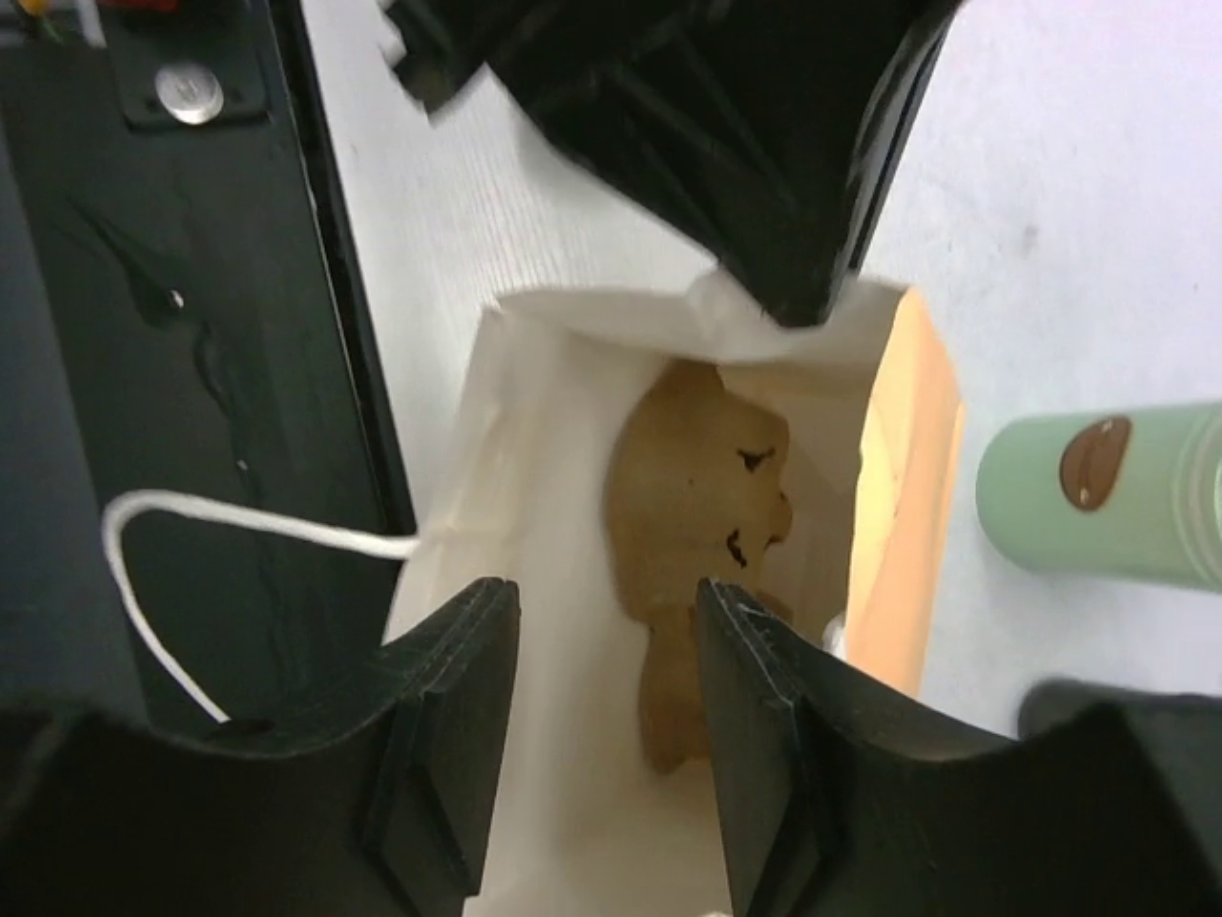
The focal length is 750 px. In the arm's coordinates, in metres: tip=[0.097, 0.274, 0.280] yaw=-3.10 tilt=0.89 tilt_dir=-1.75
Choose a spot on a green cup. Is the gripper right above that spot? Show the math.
Green cup: at (1110, 495)
Going straight down, the gripper lands at: (470, 484)
Error right in the picture ≈ 0.330 m
Error up in the picture ≈ -0.004 m
Picture right, in the arm's axes = (cos(yaw), sin(yaw)) = (cos(-3.10), sin(-3.10)) = (-0.999, -0.042)
Picture up, in the arm's axes = (-sin(yaw), cos(yaw)) = (0.042, -0.999)
Move = error right × picture right + error up × picture up = 0.330 × (-0.999, -0.042) + (-0.004) × (0.042, -0.999) = (-0.330, -0.010) m
Goal = tip + move = (0.097, 0.274) + (-0.330, -0.010) = (-0.233, 0.264) m
Length of the move = √((-0.330)² + (-0.010)²) = 0.330 m
Lined up (within 0.02 m)? 0.330 ≥ 0.02, so no
